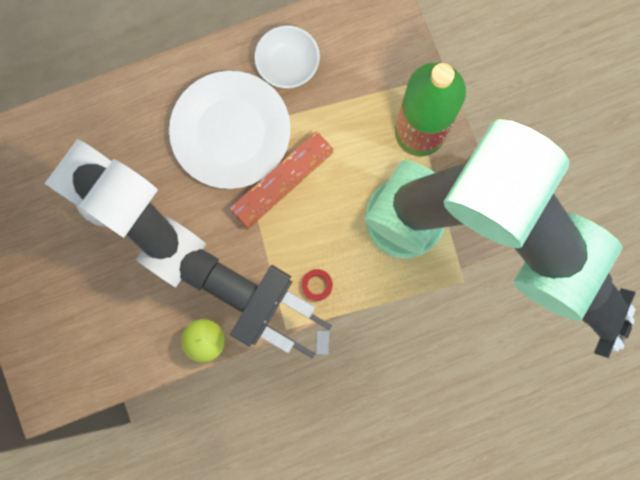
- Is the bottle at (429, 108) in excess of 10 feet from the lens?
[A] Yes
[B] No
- B
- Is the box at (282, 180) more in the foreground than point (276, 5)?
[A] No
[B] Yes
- B
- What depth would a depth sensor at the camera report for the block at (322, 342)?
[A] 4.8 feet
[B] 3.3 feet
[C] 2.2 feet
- A
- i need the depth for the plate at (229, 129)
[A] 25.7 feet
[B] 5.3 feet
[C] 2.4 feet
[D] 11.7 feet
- B
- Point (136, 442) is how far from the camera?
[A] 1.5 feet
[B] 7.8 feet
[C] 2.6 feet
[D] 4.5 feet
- B
